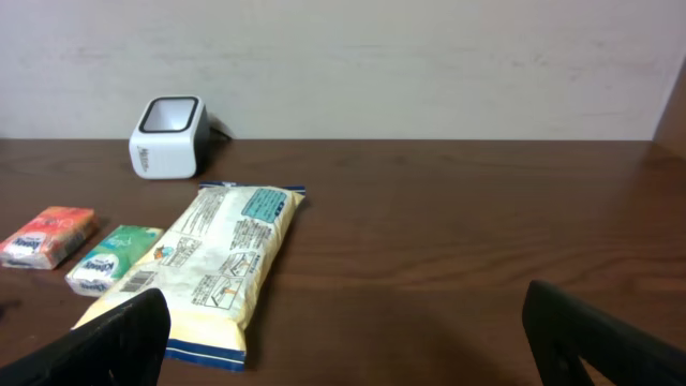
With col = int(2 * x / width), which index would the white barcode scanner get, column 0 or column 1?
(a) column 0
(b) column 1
a
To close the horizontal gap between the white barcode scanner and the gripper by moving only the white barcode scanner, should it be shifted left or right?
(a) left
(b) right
b
